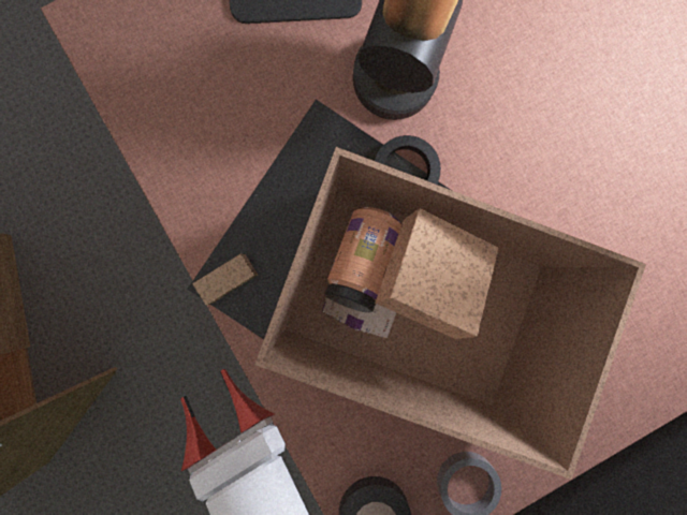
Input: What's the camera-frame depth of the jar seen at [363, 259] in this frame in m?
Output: ~0.491 m
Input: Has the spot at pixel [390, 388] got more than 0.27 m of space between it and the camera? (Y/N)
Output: Y
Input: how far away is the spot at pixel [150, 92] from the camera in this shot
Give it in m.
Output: ~0.674 m
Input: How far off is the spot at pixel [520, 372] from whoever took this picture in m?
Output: ~0.631 m
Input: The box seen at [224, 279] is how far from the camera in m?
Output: ~0.638 m
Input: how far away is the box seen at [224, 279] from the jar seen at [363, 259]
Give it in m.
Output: ~0.258 m
